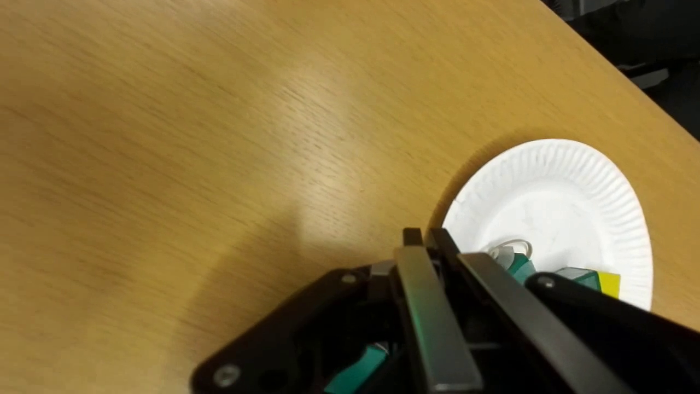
Next: depth of the point at [634, 51] minus depth of the point at [542, 281]. Answer in cm. Use a full sentence. Answer: The point at [634, 51] is farther from the camera than the point at [542, 281] by 73.9 cm.
What's the camera depth reading for the point at [301, 106] (cm)? Use a full sentence. Answer: From the lens, the point at [301, 106] is about 25.5 cm away.
Check whether the distance from the camera to the point at [444, 69] is below 10 cm. (Y/N) Answer: N
If I'm looking through this camera, how far away is the point at [213, 140] (cm)? Use a full sentence. Answer: The point at [213, 140] lies at roughly 23.5 cm from the camera.
Give the 3D distance separating the point at [208, 120] and the point at [213, 140]. Answer in cm. Use a full sentence. Answer: The point at [208, 120] and the point at [213, 140] sit about 1.2 cm from each other.
Find out if the point at [281, 125] is farther than 50 cm from the camera
(Y/N) Answer: N
Please give distance of the point at [301, 106] from the point at [281, 125]. Answer in cm. Use a full sentence. Answer: Taking depth into account, the point at [301, 106] and the point at [281, 125] are 1.8 cm apart.
What distance is the point at [208, 120] from the camera at (cm)? Use a full sentence. Answer: Relative to the camera, the point at [208, 120] sits at a depth of 23.4 cm.
